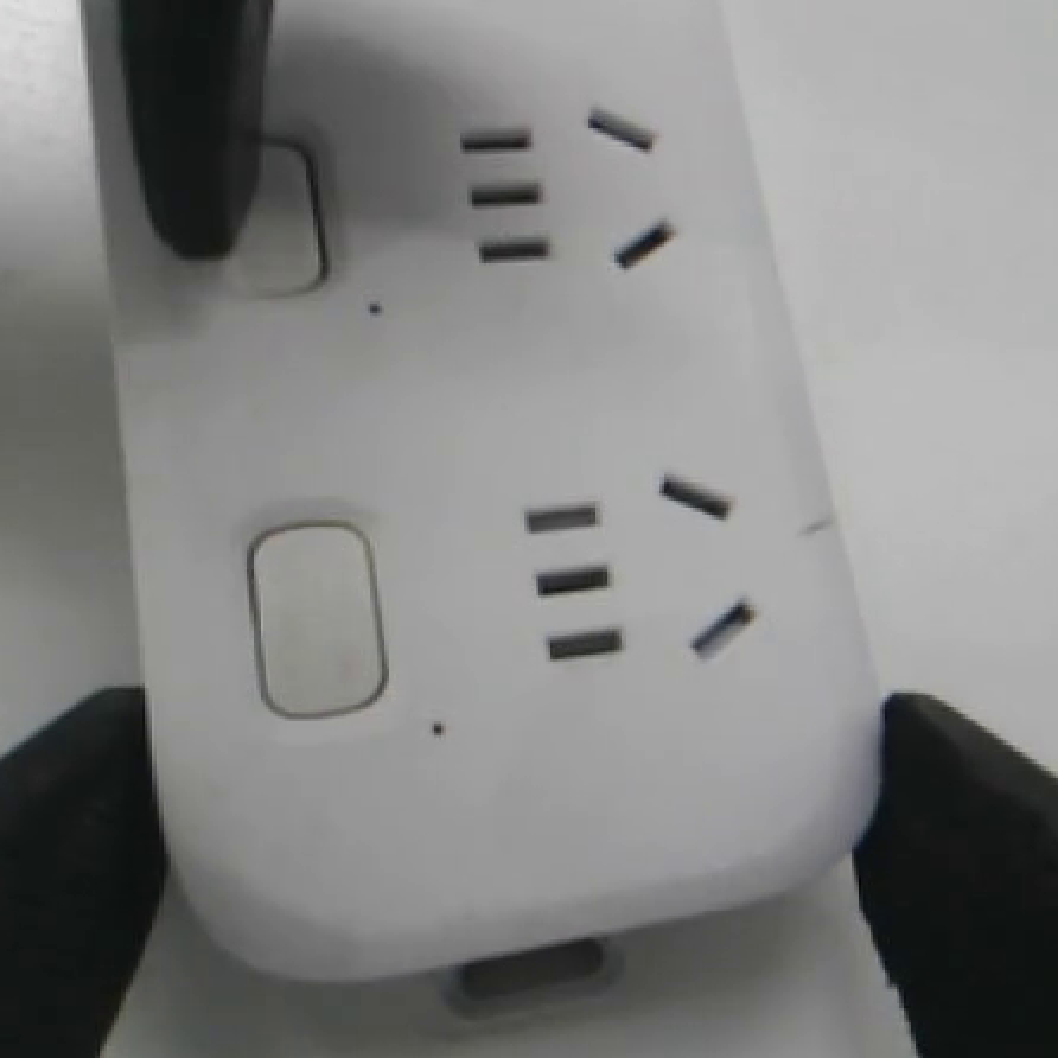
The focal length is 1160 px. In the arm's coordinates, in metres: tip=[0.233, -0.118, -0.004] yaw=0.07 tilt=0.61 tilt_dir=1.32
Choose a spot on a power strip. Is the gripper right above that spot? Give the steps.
Power strip: pixel (508, 665)
Where the gripper would land: (524, 828)
Error right in the image ≈ -0.007 m
Error up in the image ≈ 0.015 m
Image right, in the arm's axes = (cos(yaw), sin(yaw)) = (cos(0.07), sin(0.07)) = (0.998, 0.070)
Image up, in the arm's axes = (-sin(yaw), cos(yaw)) = (-0.070, 0.998)
Move = error right × image right + error up × image up = -0.007 × (0.998, 0.070) + 0.015 × (-0.070, 0.998) = (-0.008, 0.014) m
Target = tip + move = (0.233, -0.118) + (-0.008, 0.014) = (0.225, -0.104) m
Length of the move = √((-0.008)² + 0.014²) = 0.016 m
Lined up (within 0.02 m)? 0.016 < 0.02, so yes
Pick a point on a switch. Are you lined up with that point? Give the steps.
Switch: pixel (309, 570)
Where the gripper would land: (524, 828)
Error right in the image ≈ -0.023 m
Error up in the image ≈ 0.023 m
Image right, in the arm's axes = (cos(yaw), sin(yaw)) = (cos(0.07), sin(0.07)) = (0.998, 0.070)
Image up, in the arm's axes = (-sin(yaw), cos(yaw)) = (-0.070, 0.998)
Move = error right × image right + error up × image up = -0.023 × (0.998, 0.070) + 0.023 × (-0.070, 0.998) = (-0.025, 0.021) m
Target = tip + move = (0.233, -0.118) + (-0.025, 0.021) = (0.208, -0.097) m
Length of the move = √((-0.025)² + 0.021²) = 0.033 m
Lined up (within 0.02 m)? 0.033 ≥ 0.02, so no
